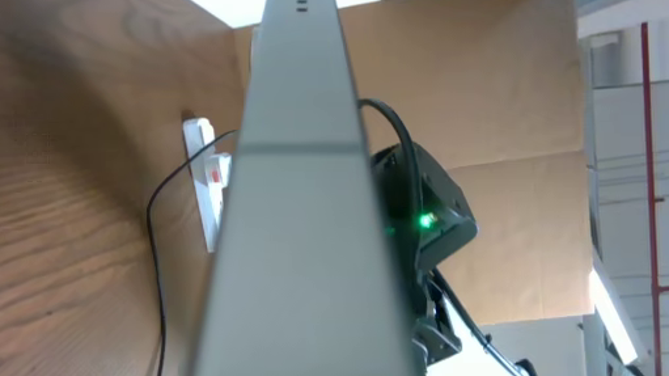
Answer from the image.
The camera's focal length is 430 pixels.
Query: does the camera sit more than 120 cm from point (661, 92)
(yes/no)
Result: yes
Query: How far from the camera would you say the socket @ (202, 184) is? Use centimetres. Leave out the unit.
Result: 63.7
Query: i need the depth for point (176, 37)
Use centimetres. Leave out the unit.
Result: 64.5
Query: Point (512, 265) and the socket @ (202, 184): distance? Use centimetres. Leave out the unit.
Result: 80.7
